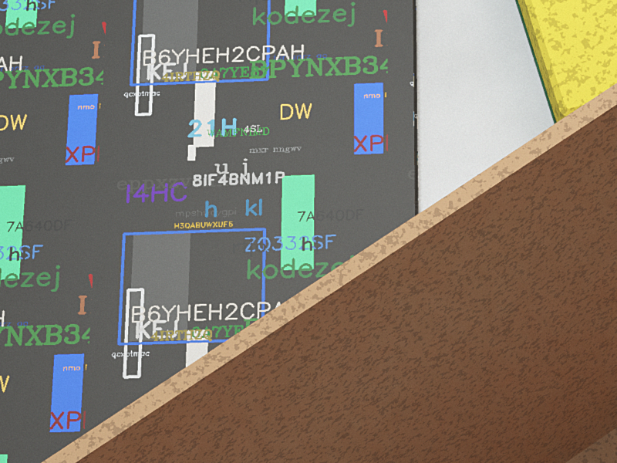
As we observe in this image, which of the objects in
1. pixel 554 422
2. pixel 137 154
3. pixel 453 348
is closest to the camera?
pixel 453 348

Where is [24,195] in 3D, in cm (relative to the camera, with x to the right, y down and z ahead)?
(-9.9, -1.2, 92.8)

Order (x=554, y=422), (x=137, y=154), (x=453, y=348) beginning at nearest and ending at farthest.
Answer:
(x=453, y=348) < (x=554, y=422) < (x=137, y=154)

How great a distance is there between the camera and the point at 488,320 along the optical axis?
755 mm

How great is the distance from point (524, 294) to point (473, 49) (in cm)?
22.6

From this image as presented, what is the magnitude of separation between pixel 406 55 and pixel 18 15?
142 mm

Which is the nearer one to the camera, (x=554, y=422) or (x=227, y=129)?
(x=554, y=422)

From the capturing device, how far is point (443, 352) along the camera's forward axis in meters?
0.75

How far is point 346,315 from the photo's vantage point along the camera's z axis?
695 mm

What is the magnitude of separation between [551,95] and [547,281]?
18.9 cm

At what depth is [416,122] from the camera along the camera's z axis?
0.95 m

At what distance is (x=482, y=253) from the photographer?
0.72 meters

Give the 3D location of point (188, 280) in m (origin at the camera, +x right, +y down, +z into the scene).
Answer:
(-0.041, 0.017, 0.906)

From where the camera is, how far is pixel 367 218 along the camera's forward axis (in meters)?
0.91

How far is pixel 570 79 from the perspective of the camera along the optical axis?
0.93 metres

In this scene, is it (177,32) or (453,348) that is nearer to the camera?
(453,348)

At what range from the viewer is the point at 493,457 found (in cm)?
84.1

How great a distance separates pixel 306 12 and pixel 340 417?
0.805 feet

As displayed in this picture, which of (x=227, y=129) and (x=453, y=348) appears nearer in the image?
(x=453, y=348)

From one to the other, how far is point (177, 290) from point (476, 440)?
5.34 inches

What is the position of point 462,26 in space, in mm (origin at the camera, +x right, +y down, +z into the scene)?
(56, -75, 971)

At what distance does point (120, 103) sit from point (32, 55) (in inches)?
1.54

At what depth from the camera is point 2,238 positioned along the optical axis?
3.021 ft
